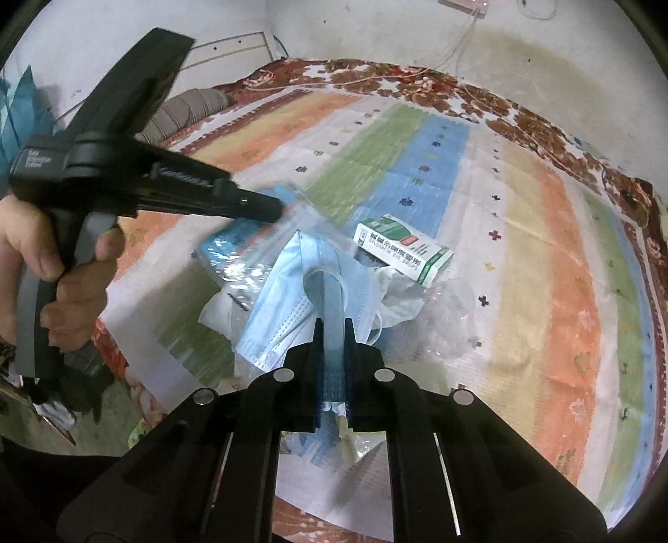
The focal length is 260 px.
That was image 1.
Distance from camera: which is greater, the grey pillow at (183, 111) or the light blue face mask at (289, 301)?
The grey pillow.
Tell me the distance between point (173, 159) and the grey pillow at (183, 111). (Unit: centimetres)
About 79.8 cm.
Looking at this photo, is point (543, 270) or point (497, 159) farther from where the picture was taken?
Point (497, 159).
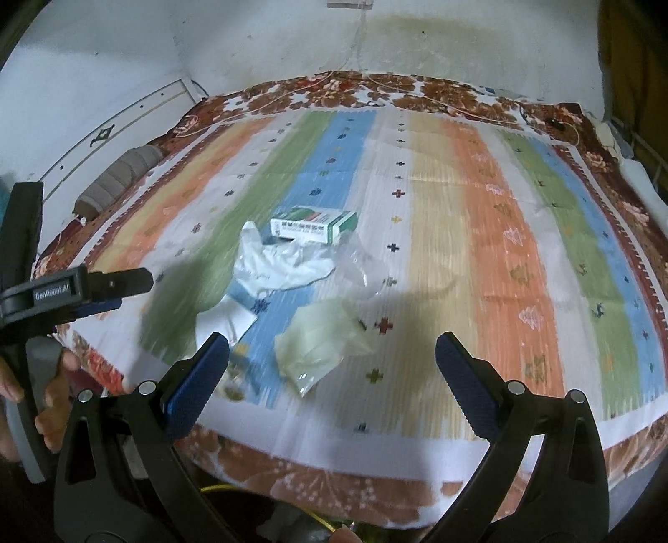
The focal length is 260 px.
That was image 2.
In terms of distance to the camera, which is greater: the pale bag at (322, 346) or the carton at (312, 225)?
The carton.
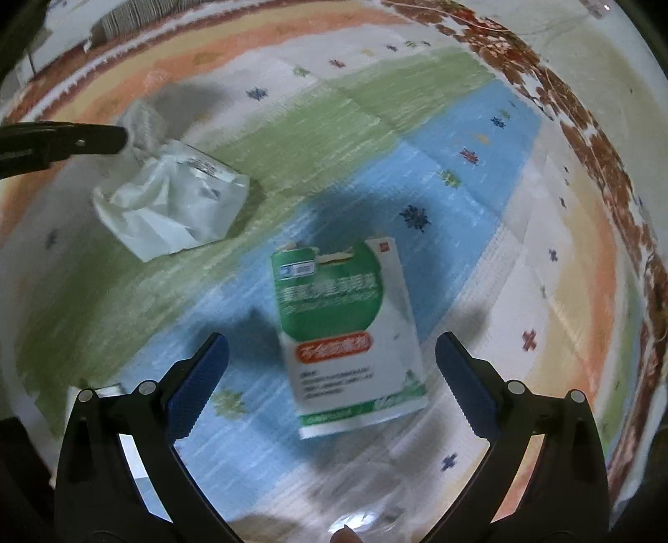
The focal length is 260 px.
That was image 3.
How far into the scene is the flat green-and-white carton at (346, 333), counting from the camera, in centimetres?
About 12.5 cm.
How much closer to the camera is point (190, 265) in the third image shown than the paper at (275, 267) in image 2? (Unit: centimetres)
14.2 cm.
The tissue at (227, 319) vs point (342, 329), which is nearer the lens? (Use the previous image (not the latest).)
Point (342, 329).
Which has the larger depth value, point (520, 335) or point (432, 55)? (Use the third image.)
Point (432, 55).
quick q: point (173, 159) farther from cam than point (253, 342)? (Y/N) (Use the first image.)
N.
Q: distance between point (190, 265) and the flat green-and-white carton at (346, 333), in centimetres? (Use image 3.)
About 10.2 cm.
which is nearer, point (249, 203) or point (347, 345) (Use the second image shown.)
Point (347, 345).
